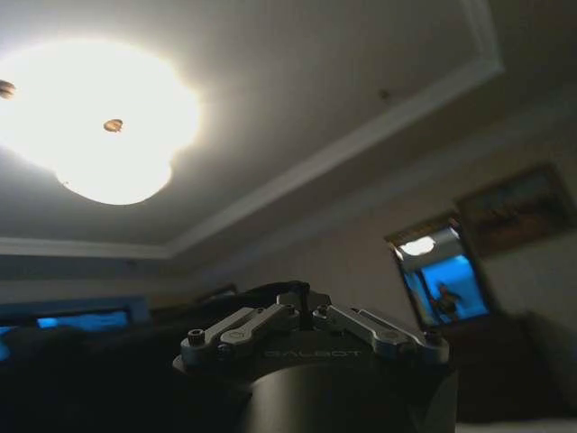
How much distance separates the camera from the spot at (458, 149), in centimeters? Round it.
about 333 centimeters
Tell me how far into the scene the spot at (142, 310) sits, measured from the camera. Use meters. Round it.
about 4.72 meters
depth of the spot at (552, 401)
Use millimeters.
about 2381 millimeters
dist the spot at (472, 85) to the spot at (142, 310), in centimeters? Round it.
about 449 centimeters
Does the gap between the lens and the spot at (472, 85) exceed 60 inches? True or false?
true
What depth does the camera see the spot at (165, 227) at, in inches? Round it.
about 144 inches
